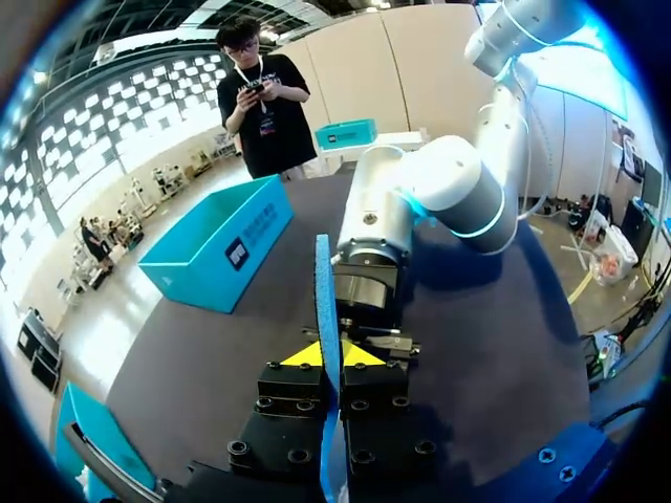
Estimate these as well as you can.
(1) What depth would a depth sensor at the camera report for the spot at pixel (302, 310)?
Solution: 37.4 centimeters
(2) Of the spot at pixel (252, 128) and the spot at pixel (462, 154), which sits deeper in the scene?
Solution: The spot at pixel (252, 128)
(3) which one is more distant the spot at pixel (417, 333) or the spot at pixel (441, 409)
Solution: The spot at pixel (417, 333)
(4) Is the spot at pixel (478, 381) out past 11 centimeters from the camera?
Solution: Yes
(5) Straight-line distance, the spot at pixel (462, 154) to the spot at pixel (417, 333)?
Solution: 24.0 centimeters
